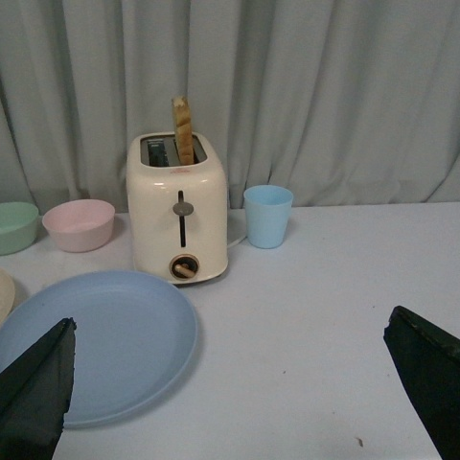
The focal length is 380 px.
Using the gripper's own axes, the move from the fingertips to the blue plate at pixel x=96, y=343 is 111 millimeters to the left, 261 millimeters down and 243 millimeters forward.
